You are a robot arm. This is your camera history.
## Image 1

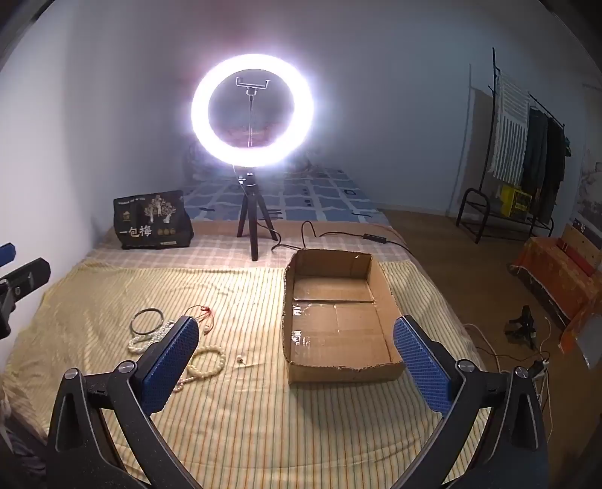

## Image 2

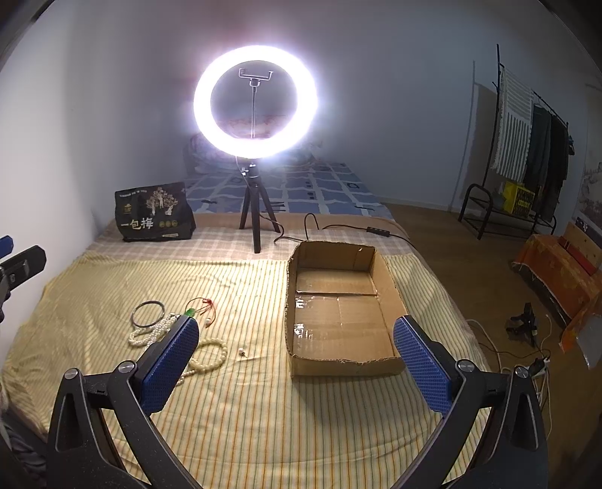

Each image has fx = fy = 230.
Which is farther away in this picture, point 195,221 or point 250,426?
Point 195,221 is more distant.
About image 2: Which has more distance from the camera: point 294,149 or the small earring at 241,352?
I think point 294,149.
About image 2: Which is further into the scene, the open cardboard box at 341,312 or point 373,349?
The farther one is the open cardboard box at 341,312.
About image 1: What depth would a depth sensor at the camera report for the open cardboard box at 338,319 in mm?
Approximately 381 mm.
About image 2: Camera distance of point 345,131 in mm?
It's 1573 mm away.
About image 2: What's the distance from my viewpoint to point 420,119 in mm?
Roughly 1456 mm.
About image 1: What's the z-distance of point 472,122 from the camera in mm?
About 1397 mm from the camera.
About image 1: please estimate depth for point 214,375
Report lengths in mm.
Around 281 mm.
